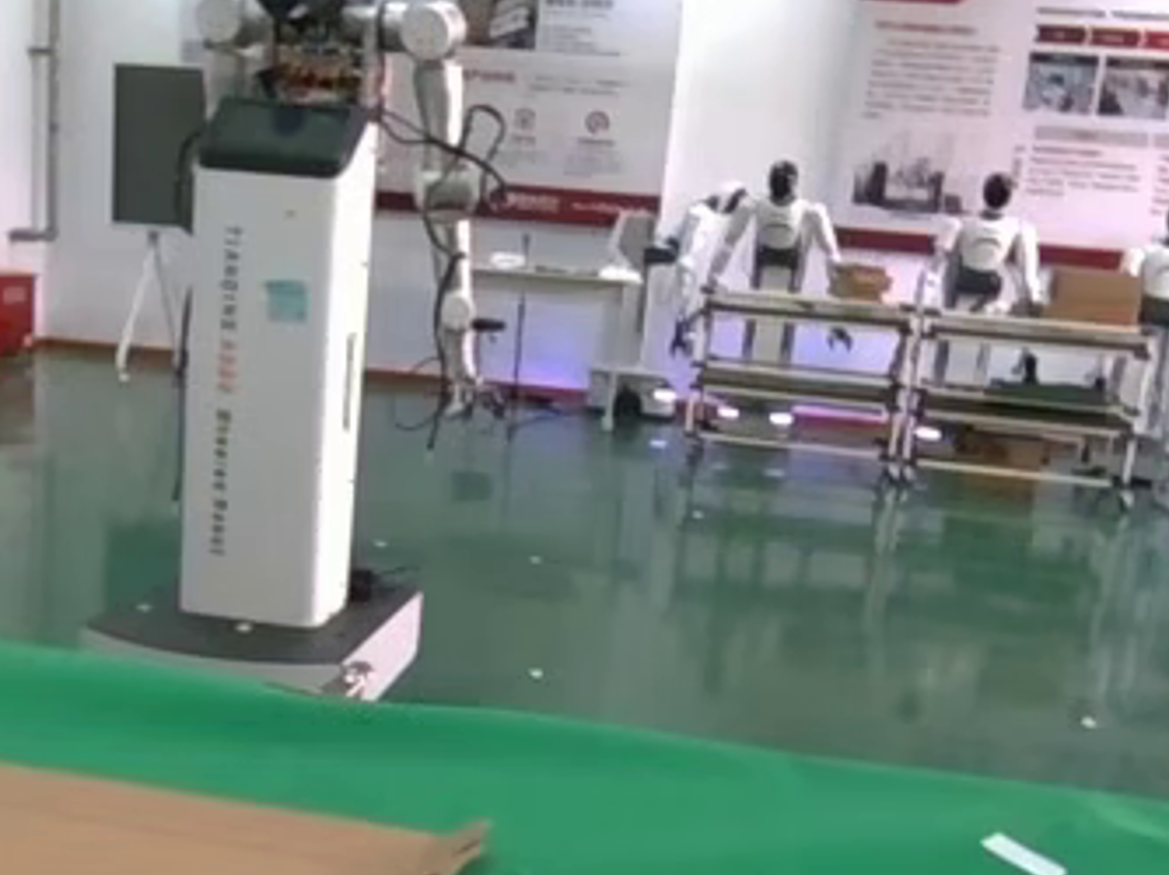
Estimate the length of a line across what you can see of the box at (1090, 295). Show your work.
Physical span ≈ 34.0 cm
Endpoints: (1052, 292), (1139, 300)
Span in pixels = sqrt((1139 - 1052)^2 + (300 - 292)^2) = 87 px
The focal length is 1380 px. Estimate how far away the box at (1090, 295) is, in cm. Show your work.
Depth = focal length * physical span / span in pixels = 1380 * 34.0 / 87 = 539.3 cm
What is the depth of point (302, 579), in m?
2.631
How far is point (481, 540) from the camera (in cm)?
440.5
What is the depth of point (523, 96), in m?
6.296
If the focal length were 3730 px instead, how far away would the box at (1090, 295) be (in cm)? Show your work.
Depth = focal length * physical span / span in pixels = 3730 * 34.0 / 87 = 1457.7 cm
